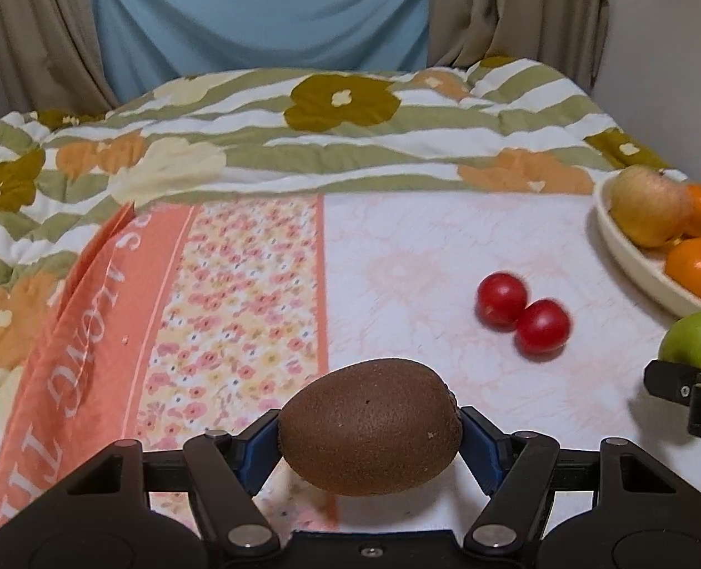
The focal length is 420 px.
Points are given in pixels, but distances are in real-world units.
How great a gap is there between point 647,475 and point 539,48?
4.877 feet

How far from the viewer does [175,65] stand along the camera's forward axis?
1221 millimetres

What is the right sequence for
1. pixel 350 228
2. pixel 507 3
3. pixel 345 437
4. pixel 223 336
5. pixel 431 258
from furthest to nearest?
pixel 507 3 → pixel 350 228 → pixel 431 258 → pixel 223 336 → pixel 345 437

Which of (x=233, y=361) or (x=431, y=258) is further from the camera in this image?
(x=431, y=258)

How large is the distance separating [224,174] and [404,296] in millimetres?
564

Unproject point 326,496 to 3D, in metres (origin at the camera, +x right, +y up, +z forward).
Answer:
(-0.011, -0.093, 0.166)

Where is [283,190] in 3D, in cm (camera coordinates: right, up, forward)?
(-11.5, 16.0, 68.8)

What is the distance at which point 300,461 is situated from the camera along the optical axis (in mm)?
130

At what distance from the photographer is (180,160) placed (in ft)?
2.47

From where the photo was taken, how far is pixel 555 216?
12.46 inches

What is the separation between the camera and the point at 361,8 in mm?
1188

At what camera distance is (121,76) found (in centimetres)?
120.1

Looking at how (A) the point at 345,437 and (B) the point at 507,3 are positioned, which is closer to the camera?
(A) the point at 345,437

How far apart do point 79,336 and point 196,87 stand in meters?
1.03

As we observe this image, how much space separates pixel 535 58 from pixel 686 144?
0.57 metres

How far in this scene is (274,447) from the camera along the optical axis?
133 mm

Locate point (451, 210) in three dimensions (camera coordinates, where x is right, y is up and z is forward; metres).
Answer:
(0.080, 0.060, 0.321)

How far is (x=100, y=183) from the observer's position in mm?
732

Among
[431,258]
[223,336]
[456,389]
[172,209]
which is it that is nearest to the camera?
[456,389]

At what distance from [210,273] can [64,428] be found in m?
0.14

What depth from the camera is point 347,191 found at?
66.9 cm

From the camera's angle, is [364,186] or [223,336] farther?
[364,186]

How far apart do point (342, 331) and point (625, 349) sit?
17.8 cm
